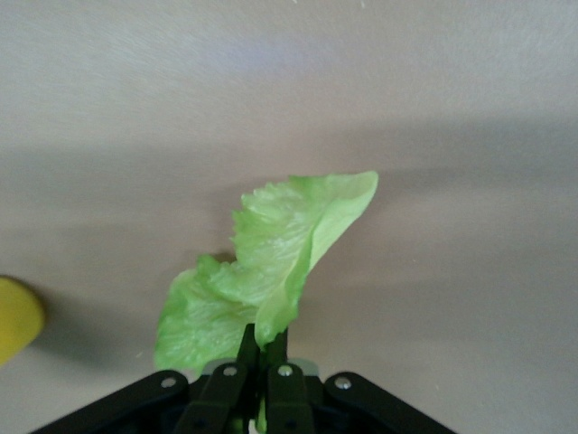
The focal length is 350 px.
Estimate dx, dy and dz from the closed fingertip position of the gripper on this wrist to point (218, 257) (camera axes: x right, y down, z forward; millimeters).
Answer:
(-28, -39, 24)

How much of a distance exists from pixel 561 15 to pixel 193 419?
0.194 metres

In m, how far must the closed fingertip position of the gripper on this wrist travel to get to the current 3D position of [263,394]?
0.049

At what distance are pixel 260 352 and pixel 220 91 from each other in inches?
4.52

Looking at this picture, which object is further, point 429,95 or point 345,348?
point 345,348

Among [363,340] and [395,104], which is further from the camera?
[363,340]

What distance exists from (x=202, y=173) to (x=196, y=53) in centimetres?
5.4

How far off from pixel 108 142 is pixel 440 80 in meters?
0.158

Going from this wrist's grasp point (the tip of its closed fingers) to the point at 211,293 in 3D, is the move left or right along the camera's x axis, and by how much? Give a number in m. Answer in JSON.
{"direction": "left", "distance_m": 0.028}

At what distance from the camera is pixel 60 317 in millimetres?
212

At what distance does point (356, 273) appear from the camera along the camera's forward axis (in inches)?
7.29

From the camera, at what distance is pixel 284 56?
6.01 inches

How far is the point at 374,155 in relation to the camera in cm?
16.4

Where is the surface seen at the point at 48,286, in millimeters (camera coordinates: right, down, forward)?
(-144, 40, 204)

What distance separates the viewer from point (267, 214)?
163 mm

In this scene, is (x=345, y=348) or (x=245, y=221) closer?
(x=245, y=221)

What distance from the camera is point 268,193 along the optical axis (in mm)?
165

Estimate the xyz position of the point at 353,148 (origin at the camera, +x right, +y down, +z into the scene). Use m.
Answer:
(0.029, -0.033, 0.164)

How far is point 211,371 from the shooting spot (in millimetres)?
120

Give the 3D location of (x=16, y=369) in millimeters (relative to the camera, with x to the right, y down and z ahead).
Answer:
(-181, 100, 229)

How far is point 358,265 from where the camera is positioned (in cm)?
18.3

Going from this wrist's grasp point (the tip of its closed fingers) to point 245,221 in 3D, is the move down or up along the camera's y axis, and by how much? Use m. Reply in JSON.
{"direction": "up", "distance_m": 0.058}

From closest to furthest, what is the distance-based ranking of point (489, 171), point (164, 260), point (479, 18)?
point (479, 18)
point (489, 171)
point (164, 260)

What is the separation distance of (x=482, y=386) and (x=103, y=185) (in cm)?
24.1

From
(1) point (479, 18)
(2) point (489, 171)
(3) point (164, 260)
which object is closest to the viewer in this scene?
(1) point (479, 18)

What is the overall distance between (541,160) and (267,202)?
12.7 centimetres

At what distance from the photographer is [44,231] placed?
19.2cm
